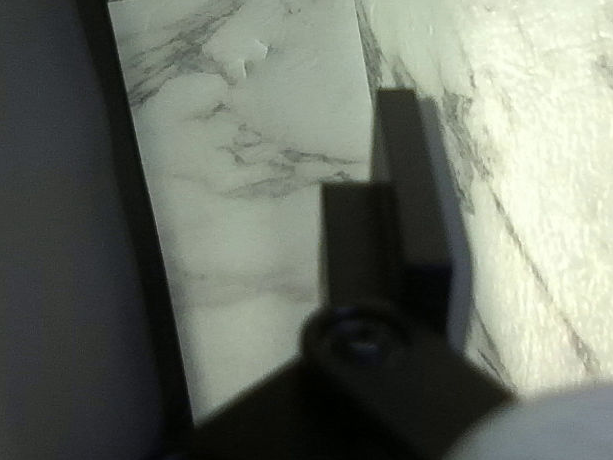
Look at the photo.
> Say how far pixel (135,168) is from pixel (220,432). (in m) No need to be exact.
0.59 metres
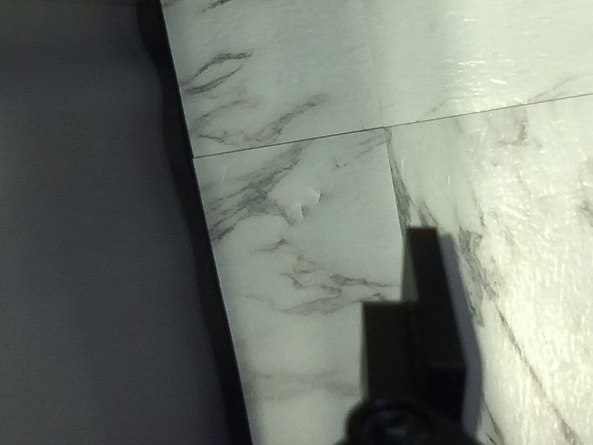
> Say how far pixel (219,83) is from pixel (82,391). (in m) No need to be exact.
0.24 metres
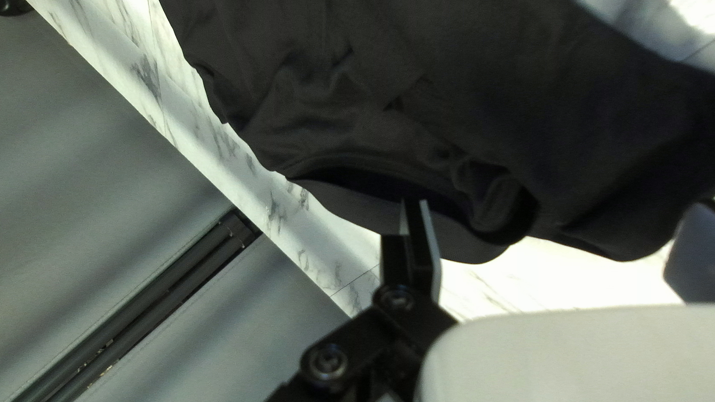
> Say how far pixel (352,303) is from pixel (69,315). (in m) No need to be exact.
0.34 metres
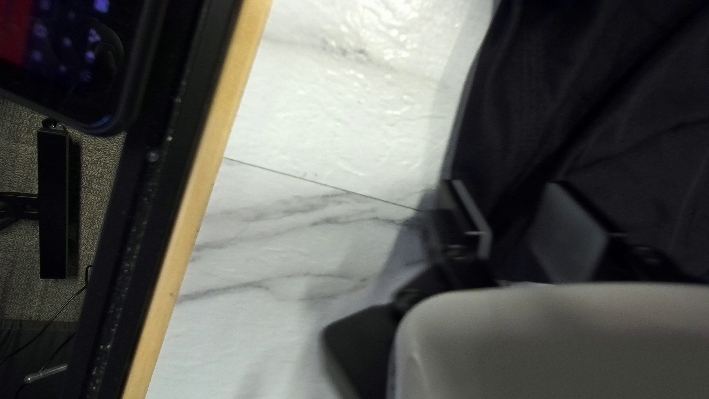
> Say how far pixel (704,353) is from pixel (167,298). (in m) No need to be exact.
0.15 metres
